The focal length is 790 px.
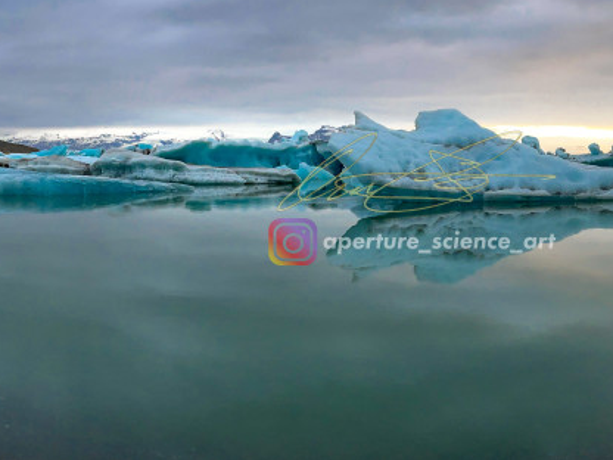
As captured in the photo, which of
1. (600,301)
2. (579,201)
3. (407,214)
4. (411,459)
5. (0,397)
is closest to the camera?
(411,459)

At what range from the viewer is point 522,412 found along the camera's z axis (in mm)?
2992

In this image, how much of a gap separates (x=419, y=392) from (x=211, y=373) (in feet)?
3.17

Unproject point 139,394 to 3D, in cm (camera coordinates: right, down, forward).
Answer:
(-67, 68, 339)

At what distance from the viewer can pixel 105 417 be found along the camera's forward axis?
3153 mm

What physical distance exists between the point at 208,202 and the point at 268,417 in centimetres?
1312

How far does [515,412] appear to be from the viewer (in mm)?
2997

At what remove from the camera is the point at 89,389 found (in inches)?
137

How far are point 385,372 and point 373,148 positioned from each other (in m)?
11.8

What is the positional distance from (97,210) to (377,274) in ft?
29.1

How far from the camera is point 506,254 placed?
719 centimetres

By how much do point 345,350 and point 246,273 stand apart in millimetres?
2621

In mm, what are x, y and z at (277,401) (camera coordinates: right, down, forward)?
(-104, 687, 3218)

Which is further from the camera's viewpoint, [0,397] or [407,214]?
[407,214]

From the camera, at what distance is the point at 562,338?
4.03m

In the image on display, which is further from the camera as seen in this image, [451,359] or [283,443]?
[451,359]

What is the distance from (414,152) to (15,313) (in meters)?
10.9

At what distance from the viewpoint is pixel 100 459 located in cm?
280

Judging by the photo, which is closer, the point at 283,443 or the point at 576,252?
the point at 283,443

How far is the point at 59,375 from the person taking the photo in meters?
3.72

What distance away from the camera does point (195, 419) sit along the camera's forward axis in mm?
3076

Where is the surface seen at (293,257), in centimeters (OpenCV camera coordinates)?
(-9, 25, 736)

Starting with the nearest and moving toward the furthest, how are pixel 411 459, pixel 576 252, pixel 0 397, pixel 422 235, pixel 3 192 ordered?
pixel 411 459 → pixel 0 397 → pixel 576 252 → pixel 422 235 → pixel 3 192
